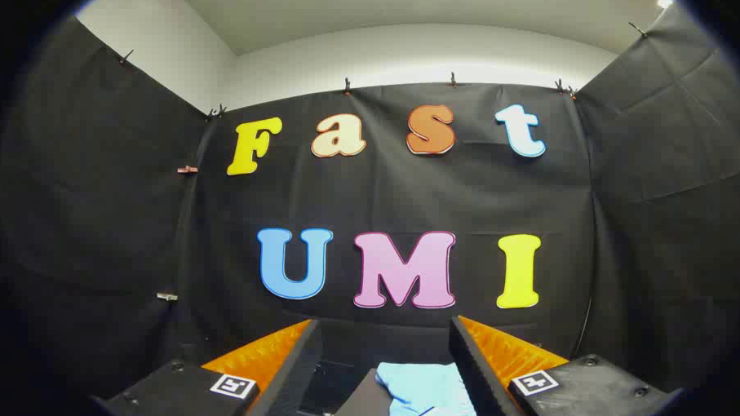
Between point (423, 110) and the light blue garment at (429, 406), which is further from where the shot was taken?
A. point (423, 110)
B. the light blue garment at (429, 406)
A. point (423, 110)
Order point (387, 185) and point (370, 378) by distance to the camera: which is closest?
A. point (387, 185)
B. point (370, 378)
B. point (370, 378)
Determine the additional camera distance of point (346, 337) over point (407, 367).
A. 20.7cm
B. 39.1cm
B. 39.1cm
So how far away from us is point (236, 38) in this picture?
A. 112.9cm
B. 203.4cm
B. 203.4cm
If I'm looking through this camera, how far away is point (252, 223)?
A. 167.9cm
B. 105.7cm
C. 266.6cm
B. 105.7cm
